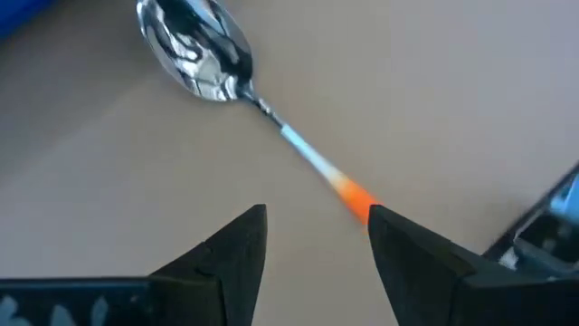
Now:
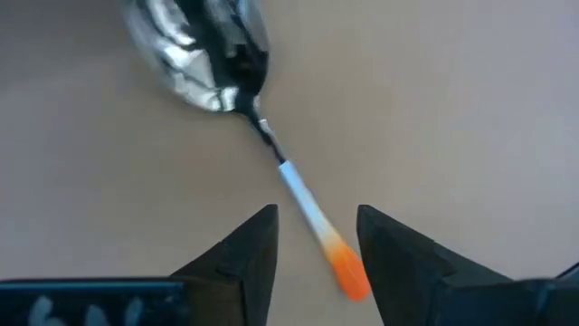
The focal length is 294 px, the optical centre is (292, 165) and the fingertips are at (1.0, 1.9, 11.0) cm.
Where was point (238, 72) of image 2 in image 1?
[232, 68]
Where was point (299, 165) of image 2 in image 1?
[297, 127]
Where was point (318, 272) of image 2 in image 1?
[331, 213]
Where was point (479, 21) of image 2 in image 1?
out of view
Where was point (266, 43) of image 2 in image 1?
[246, 43]
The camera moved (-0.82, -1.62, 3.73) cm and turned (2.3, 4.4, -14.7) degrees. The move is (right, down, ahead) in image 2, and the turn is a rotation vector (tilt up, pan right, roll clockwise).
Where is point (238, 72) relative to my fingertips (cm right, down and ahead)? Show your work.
In image 1: (232, 68)
Lens distortion: small
Without the rotation = (232, 68) rotated by (-2.3, -4.4, 14.7) degrees = (235, 65)
Parallax in y = 65 − 72 = -7 px, too small to triangulate
Depth ≈ 11.7 cm
Right of the camera = (x − centre x) × depth / focal length = (238 − 292) × 11.7 / 294 = -2.1 cm
Down from the camera = (y − centre y) × depth / focal length = (72 − 165) × 11.7 / 294 = -3.7 cm
From the fingertips = (right, down, depth) − fingertips = (-2.1, -3.7, 11.7) − (1.0, 1.9, 11.0) = (-3.1, -5.6, 0.7) cm
Is that point where the fingertips would close? no
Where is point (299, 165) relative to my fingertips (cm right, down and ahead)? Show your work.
In image 1: (297, 127)
Lens distortion: small
Without the rotation = (297, 127) rotated by (-2.3, -4.4, 14.7) degrees = (283, 138)
Parallax in y = 138 − 165 = -27 px
Pixels from centre = 138 − 165 = -27 px
Depth = (focal length × move down − pixels from centre × move ahead) / parallax = (294 × (-1.62) − (-27) × 3.73) / (-27) = (-476.28 − (-100.71)) / (-27) = -375.57 / (-27) = 13.9 cm
Right of the camera = (x − centre x) × depth / focal length = (299 − 292) × 13.9 / 294 = 0.3 cm
Down from the camera = (y − centre y) × depth / focal length = (165 − 165) × 13.9 / 294 = 0.0 cm
From the fingertips = (right, down, depth) − fingertips = (0.3, 0.0, 13.9) − (1.0, 1.9, 11.0) = (-0.7, -1.9, 2.9) cm
Is that point where the fingertips would close? no
